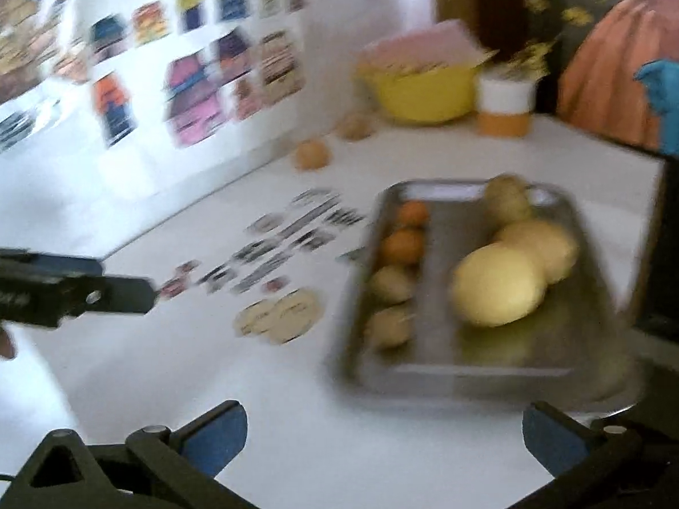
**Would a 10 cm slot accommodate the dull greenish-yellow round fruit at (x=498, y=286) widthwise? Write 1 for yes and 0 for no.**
1

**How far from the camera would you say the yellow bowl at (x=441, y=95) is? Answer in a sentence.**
That's 56.6 cm.

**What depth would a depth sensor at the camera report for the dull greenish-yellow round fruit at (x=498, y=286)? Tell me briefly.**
Somewhere near 27.4 cm.

